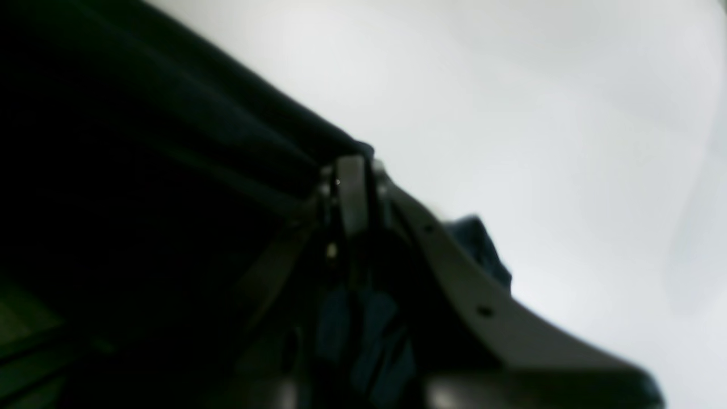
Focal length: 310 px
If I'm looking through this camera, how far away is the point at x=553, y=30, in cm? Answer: ~24.5 centimetres.
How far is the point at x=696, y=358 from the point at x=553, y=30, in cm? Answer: ~28.6 centimetres.
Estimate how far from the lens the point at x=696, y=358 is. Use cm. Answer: ~24.3 centimetres.
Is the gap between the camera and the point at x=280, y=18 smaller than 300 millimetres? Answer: Yes.
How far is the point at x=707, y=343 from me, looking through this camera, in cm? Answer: ~24.8 centimetres.
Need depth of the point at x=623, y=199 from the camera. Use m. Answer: ~0.243 metres.
